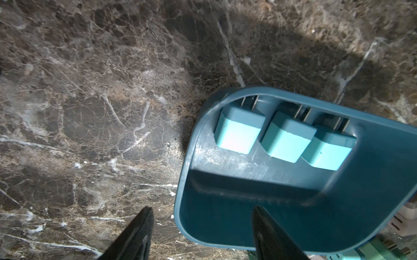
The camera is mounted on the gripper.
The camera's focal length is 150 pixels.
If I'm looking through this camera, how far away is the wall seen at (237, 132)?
160 mm.
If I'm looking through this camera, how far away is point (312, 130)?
168 mm.
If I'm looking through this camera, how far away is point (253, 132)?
162 mm.
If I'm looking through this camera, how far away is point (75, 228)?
220 mm.
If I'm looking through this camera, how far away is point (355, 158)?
214 mm.
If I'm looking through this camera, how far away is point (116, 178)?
195 mm.
